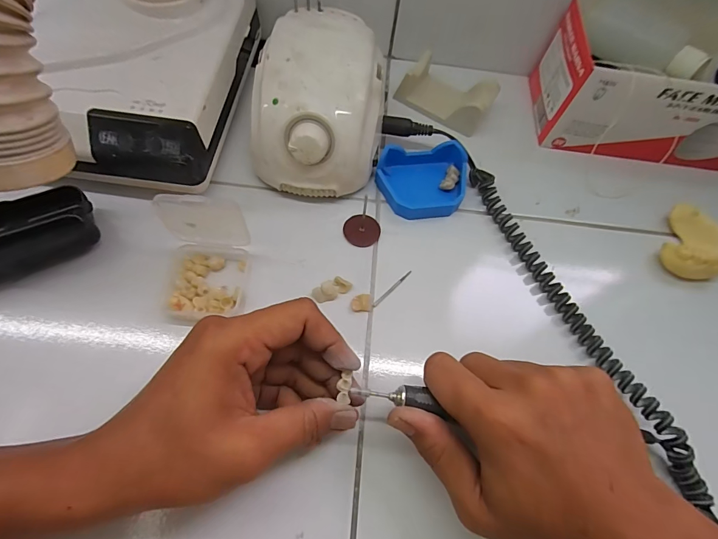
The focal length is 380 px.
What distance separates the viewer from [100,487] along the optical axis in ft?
0.566

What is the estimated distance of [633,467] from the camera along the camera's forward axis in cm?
19.1

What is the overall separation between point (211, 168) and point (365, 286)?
0.517 ft

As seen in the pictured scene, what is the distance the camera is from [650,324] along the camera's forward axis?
0.503 m

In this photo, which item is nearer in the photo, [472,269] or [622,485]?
[622,485]

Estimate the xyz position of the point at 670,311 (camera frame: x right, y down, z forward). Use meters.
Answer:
(0.393, 0.053, 0.475)

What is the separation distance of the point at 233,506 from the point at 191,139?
0.803 ft

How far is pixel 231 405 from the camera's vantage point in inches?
7.55

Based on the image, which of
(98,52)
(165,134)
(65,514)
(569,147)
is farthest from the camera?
(569,147)

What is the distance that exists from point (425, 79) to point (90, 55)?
0.295 metres

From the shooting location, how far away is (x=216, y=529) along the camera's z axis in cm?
22.0

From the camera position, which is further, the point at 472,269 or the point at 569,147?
the point at 569,147

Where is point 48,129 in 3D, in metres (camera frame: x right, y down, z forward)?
(-0.154, -0.070, 0.187)

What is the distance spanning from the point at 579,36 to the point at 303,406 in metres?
0.371

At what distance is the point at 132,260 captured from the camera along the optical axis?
334 millimetres

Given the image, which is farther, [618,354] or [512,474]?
[618,354]

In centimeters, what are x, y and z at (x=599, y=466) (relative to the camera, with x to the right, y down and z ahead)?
(11.8, 9.7, 18.4)

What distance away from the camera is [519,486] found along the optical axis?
18.4 cm

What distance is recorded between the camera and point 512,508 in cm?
18.4

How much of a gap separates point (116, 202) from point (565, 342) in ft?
1.240

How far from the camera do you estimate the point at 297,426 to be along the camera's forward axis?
205 millimetres

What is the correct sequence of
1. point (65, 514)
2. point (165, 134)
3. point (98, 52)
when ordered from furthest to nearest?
point (98, 52) → point (165, 134) → point (65, 514)
